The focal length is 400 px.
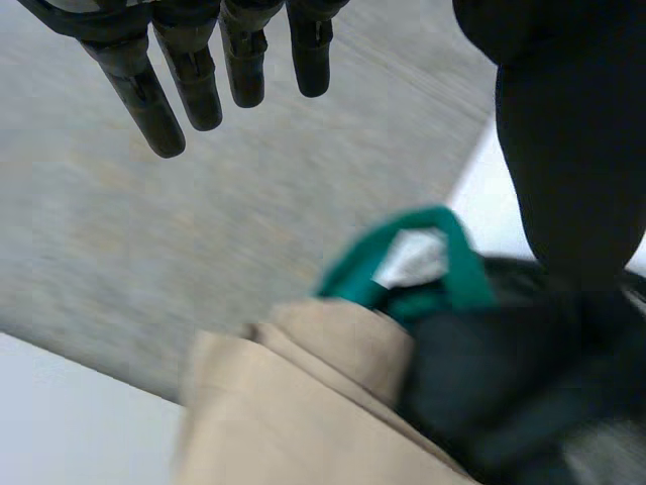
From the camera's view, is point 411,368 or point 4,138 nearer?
point 411,368

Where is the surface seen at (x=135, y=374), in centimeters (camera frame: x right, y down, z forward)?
(-27.8, 19.0, 58.1)

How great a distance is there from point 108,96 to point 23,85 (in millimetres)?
104

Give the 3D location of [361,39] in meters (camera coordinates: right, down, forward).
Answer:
(0.050, -0.271, 0.518)

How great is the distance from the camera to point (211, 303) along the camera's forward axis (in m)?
0.569

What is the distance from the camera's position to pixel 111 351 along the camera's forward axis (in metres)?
0.573

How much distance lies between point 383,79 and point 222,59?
0.212 m

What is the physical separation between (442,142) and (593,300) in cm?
39.3

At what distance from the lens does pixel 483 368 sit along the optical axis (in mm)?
178

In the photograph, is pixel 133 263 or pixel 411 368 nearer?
pixel 411 368

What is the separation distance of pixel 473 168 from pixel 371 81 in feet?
0.592

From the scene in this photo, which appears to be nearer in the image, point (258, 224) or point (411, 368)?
point (411, 368)

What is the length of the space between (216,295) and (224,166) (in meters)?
0.183

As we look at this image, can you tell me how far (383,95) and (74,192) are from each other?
43.6 cm

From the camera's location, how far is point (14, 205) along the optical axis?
1.729 ft

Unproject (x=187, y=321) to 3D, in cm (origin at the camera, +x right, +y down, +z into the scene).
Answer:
(-19.8, 11.0, 57.2)

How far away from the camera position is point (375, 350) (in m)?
0.184

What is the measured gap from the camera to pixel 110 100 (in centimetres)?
51.1

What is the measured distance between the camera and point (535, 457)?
7.02 inches

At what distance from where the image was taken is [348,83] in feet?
1.730

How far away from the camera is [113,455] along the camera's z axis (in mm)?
470
